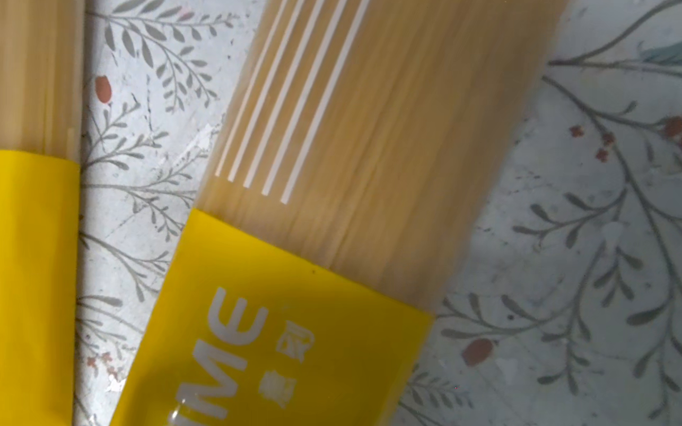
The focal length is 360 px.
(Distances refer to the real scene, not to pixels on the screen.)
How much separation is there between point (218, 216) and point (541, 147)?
10.7cm

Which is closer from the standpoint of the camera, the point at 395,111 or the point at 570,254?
the point at 395,111

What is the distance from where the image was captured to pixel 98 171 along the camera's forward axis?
0.117 m

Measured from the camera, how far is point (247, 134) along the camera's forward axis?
0.325 feet

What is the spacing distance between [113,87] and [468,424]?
0.167 metres

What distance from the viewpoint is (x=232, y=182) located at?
9.7 centimetres

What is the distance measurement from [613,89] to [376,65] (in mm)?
85

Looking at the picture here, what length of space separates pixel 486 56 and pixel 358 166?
0.145 ft

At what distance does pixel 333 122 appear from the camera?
0.322ft

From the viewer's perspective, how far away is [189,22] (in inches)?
4.87

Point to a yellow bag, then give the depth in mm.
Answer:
[325,266], 97 mm

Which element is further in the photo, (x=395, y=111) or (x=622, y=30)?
(x=622, y=30)

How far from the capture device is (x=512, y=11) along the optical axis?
11.1 cm

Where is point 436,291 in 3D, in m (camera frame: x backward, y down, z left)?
(-0.112, 0.022, -0.027)

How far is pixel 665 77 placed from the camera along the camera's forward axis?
14.1 centimetres

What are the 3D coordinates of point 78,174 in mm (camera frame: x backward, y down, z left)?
(-111, -13, 92)

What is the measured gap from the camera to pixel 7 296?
91 mm

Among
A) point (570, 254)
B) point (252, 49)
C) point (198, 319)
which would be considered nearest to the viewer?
point (198, 319)
